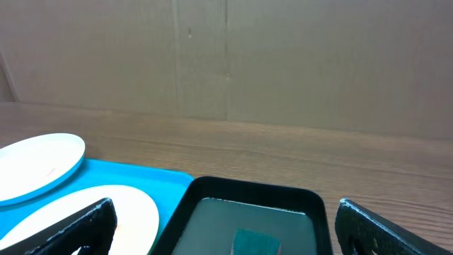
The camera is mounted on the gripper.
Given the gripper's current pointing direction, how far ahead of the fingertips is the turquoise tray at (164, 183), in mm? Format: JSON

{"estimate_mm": 252}

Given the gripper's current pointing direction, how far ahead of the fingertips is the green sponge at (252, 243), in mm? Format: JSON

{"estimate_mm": 110}

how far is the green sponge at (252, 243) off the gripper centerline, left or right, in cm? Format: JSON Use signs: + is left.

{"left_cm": -3.1}

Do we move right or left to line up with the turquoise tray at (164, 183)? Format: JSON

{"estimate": "left"}

